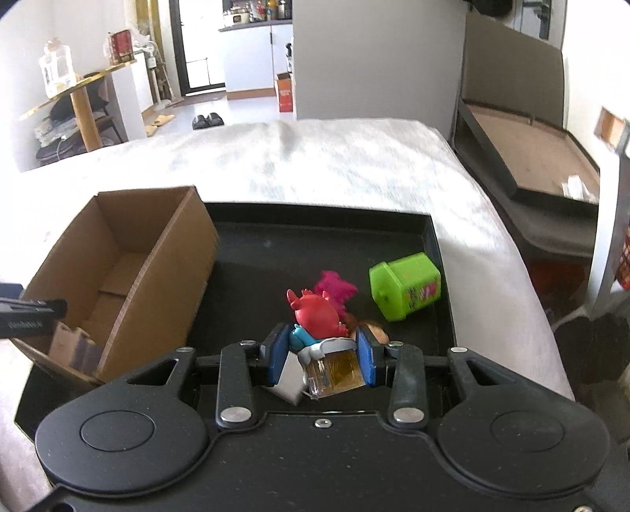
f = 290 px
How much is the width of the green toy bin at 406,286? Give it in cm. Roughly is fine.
7 centimeters
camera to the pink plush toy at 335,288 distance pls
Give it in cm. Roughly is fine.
25 centimeters
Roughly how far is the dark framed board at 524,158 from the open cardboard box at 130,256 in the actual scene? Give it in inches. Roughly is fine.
29 inches
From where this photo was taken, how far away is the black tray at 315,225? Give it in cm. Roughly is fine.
34 centimeters
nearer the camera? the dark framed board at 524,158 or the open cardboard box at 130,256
The open cardboard box
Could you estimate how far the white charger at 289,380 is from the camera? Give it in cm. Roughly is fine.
21 centimeters
